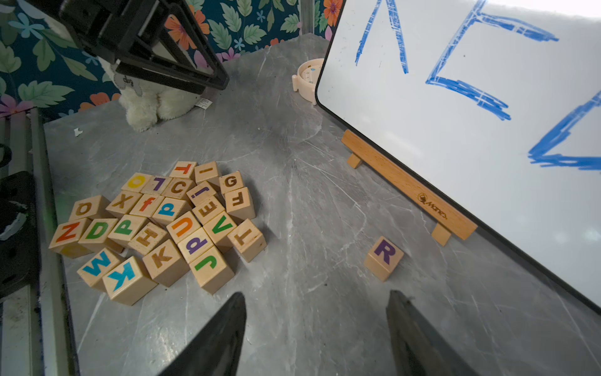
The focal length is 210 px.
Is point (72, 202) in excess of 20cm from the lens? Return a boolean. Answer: True
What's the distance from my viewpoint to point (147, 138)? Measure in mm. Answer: ~390mm
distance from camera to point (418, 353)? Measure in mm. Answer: ~70mm
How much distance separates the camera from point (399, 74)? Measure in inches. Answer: ~9.8in
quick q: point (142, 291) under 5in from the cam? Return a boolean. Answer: False
